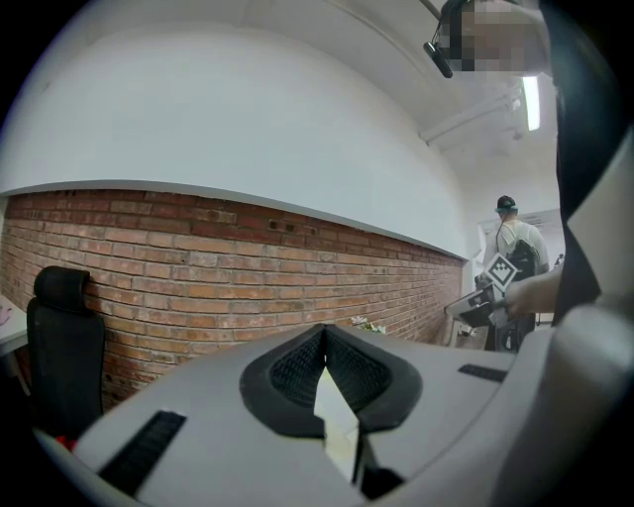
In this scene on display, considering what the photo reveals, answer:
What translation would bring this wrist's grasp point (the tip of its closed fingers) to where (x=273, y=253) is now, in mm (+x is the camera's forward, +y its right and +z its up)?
(514, -210, 53)

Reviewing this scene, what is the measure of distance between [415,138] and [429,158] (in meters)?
0.311

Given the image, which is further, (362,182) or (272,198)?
(362,182)

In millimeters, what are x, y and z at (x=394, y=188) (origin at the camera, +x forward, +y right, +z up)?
(872, 479, 420)

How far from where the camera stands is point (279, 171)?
50.6 centimetres

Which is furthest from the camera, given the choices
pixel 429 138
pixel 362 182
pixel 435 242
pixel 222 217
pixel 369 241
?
pixel 429 138

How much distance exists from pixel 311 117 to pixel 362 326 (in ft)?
3.725

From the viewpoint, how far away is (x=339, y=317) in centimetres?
76.1

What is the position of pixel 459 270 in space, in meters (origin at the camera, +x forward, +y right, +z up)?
(2.047, 2.404, -0.312)

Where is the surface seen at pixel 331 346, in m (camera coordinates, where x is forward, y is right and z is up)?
(0.098, 0.007, -0.068)

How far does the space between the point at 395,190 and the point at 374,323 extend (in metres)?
0.877

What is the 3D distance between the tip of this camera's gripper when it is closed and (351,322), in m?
0.785

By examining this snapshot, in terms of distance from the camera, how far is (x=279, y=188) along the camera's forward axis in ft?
1.656

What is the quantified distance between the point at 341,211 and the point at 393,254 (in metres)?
0.631

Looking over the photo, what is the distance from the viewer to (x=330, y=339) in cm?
9.9

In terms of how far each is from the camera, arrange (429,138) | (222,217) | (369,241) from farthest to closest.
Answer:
(429,138)
(369,241)
(222,217)

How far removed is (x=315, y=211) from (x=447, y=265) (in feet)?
6.835

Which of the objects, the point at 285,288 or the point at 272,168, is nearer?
the point at 272,168

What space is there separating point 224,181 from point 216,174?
3.8 cm

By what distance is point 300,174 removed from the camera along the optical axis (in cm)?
54.8

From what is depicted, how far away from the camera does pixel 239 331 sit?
523 mm

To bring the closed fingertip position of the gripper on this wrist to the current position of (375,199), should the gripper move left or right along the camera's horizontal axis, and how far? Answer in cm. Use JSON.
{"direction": "right", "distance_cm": 29.1}

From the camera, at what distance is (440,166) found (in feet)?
5.265

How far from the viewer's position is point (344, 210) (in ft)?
2.112

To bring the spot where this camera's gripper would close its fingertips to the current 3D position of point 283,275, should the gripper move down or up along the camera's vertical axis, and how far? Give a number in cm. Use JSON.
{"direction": "down", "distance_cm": 4.7}

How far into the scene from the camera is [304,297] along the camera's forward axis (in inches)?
26.62

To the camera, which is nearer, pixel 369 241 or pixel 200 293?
pixel 200 293
